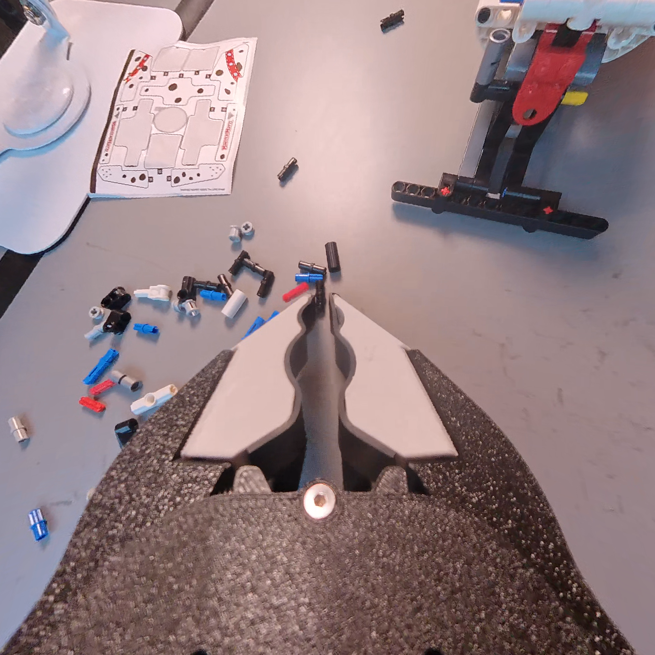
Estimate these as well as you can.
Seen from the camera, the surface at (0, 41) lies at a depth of 53.4 in.
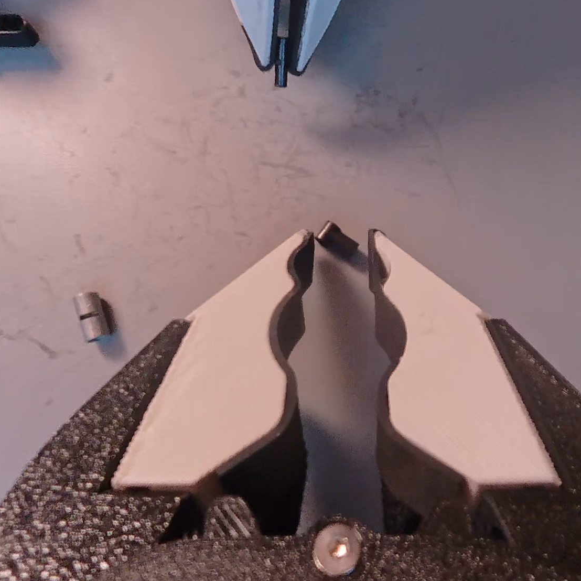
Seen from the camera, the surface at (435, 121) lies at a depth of 6.5 in.
